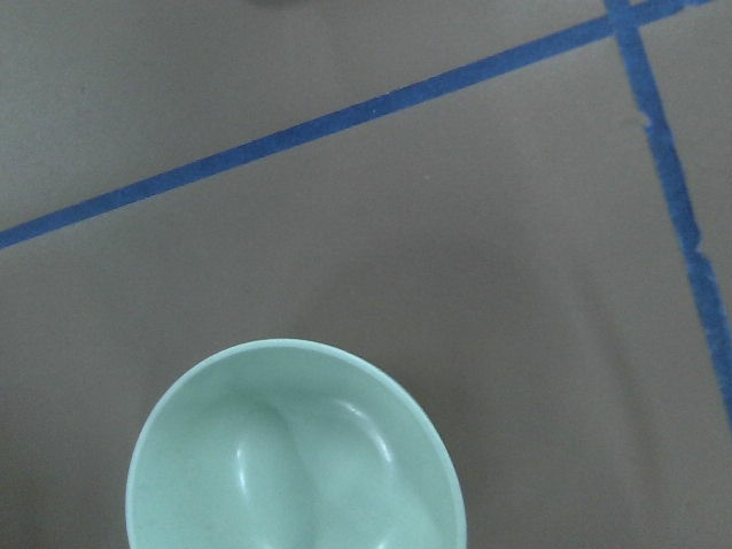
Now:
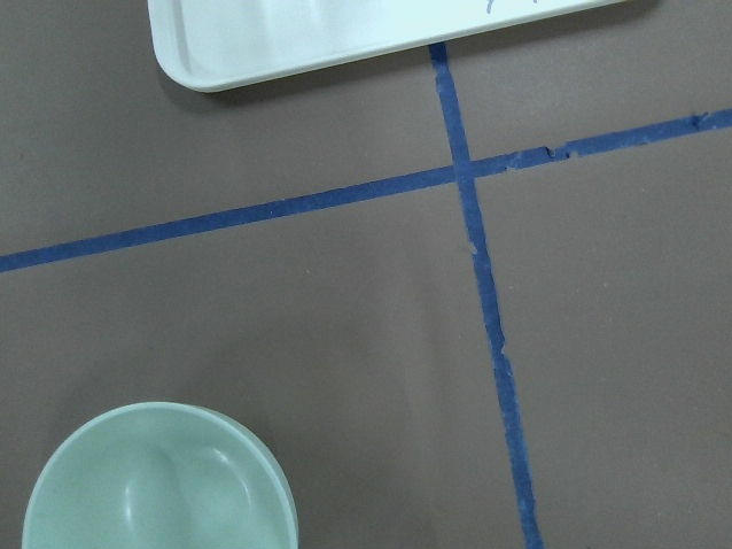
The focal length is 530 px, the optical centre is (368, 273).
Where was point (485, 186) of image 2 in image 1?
[655, 35]
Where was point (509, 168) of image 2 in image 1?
[687, 6]
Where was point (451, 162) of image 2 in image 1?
[604, 11]
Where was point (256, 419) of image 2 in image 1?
[380, 363]
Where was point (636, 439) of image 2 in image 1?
out of view
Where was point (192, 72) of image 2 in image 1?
out of view
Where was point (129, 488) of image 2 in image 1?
[240, 453]
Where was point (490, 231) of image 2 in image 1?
[666, 94]
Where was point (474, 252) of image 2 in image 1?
[647, 123]
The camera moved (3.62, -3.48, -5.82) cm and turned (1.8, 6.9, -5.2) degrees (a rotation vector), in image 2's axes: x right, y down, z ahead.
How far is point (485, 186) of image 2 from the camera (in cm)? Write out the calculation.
In image 1: (655, 35)
Lens distortion: small
Without the rotation = (655, 35) rotated by (-1.8, -6.9, 5.2) degrees = (592, 90)
Shift in x = 592 − 485 = 107 px
Pixels from centre = 592 − 368 = 224 px
Depth = (focal length × move right − pixels from centre × move ahead) / shift = (530 × 3.62 − 224 × (-5.82)) / 107 = (1918.6 − (-1303.68)) / 107 = 3222.28 / 107 = 30.1 cm
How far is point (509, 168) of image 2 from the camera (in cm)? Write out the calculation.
In image 1: (687, 6)
Lens distortion: small
Without the rotation = (687, 6) rotated by (-1.8, -6.9, 5.2) degrees = (622, 67)
Shift in x = 622 − 509 = 113 px
Pixels from centre = 622 − 368 = 254 px
Depth = (focal length × move right − pixels from centre × move ahead) / shift = (530 × 3.62 − 254 × (-5.82)) / 113 = (1918.6 − (-1478.28)) / 113 = 3396.88 / 113 = 30.1 cm
